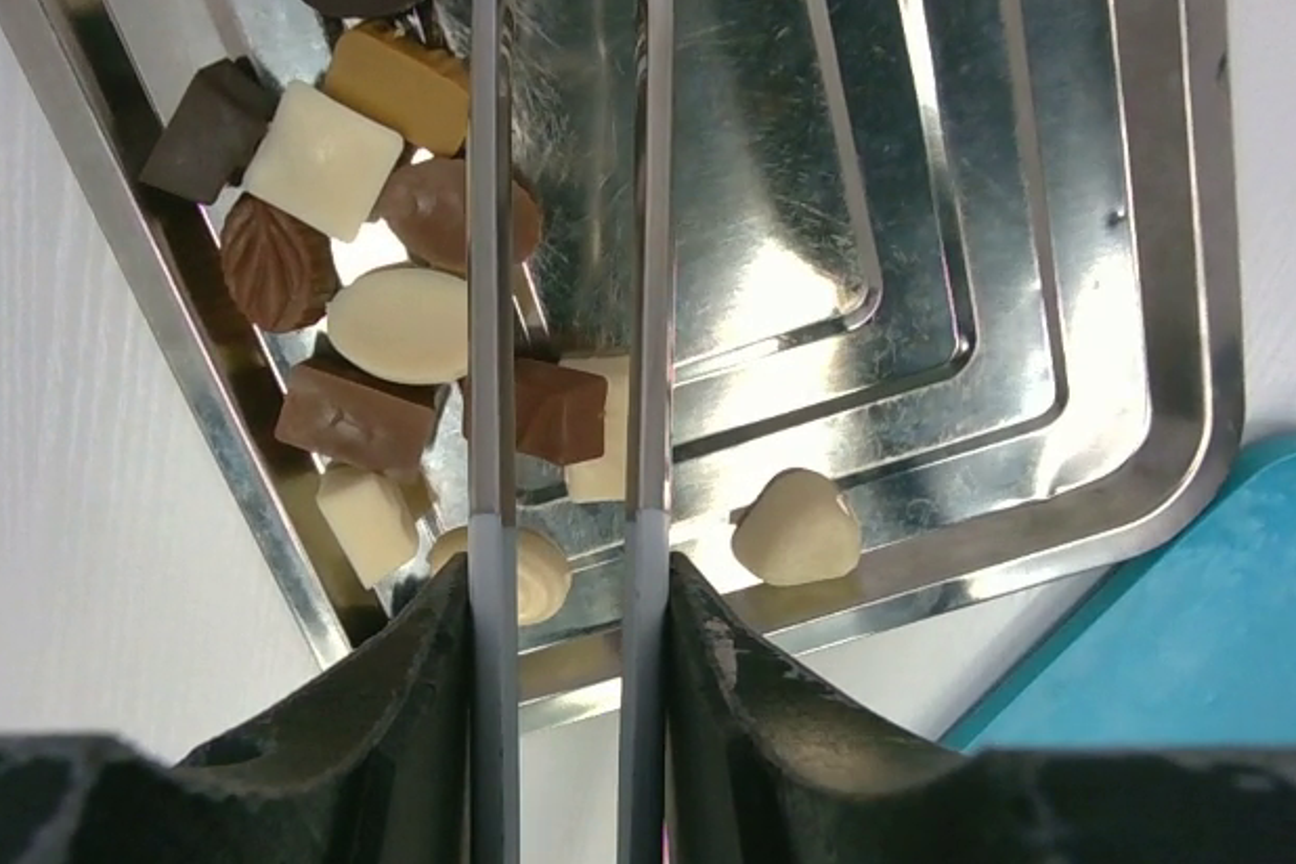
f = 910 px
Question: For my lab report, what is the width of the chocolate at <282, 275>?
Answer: 27 mm.

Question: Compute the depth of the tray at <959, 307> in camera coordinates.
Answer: 234 mm.

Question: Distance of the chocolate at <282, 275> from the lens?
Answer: 209 mm.

